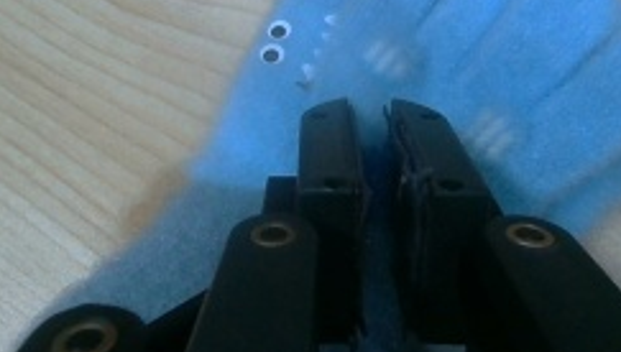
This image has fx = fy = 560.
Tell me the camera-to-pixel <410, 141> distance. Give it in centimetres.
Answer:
8.8 cm
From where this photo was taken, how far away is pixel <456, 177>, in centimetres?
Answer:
7.9 cm
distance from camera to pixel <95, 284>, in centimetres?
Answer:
11.7 cm
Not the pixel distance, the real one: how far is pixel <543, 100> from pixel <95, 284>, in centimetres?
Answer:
9.5 cm
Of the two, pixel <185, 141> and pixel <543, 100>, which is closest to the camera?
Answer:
Pixel <543, 100>
